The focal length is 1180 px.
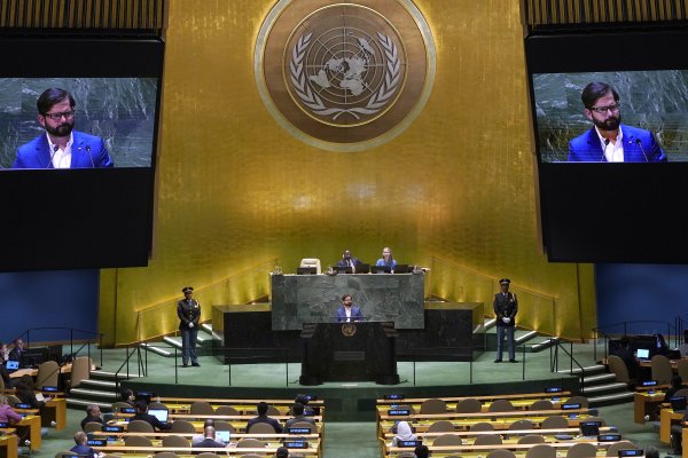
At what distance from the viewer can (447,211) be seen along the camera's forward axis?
87.5 ft

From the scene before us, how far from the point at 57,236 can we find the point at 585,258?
8.74 m

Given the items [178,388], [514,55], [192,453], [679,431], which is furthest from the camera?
[514,55]

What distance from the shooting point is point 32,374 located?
72.0ft

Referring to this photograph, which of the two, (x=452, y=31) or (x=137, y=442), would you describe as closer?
(x=137, y=442)

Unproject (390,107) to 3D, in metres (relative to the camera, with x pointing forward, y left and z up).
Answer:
(26.64, -1.04, 2.75)

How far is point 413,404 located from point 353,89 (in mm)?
9450

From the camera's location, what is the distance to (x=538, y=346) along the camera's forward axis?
24594mm

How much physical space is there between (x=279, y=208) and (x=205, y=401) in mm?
8843

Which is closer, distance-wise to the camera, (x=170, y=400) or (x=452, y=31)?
(x=170, y=400)

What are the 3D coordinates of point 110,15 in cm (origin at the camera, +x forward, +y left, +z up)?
(1992, 392, 360)

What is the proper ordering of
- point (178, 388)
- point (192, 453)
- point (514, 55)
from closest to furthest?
point (192, 453) → point (178, 388) → point (514, 55)

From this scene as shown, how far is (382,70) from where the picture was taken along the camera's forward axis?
26.5m

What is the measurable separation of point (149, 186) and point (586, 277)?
10.6m

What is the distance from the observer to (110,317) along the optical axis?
83.8 ft

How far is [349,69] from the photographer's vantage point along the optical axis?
1043 inches

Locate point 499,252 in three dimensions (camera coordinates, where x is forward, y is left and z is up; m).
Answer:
(26.42, -3.46, -0.52)

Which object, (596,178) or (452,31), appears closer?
(596,178)

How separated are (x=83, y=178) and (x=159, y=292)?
660 centimetres

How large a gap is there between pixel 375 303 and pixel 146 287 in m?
5.32

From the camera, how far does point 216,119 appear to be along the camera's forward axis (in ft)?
85.8

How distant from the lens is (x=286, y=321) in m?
23.4

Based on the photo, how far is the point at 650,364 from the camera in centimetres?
2198
